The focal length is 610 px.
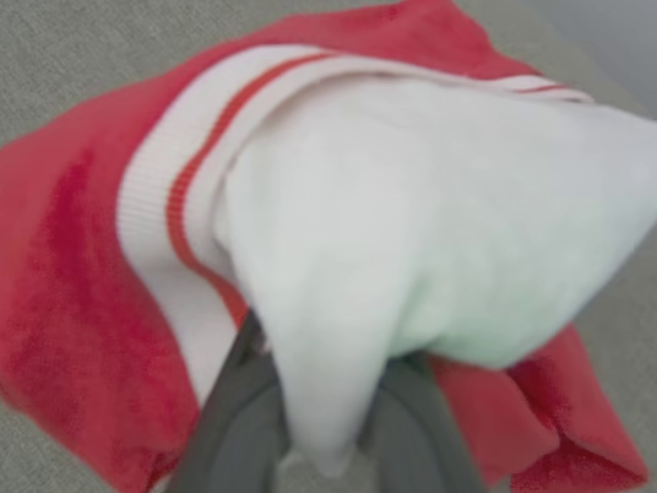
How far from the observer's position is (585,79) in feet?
1.00

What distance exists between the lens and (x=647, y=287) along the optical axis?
25.1cm

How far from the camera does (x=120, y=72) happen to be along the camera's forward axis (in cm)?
25.4

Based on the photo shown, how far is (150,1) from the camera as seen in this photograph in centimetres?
27.2

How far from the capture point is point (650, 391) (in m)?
0.23

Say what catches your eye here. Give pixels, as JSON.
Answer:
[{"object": "garment", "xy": [63, 261]}]

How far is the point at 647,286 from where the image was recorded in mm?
252
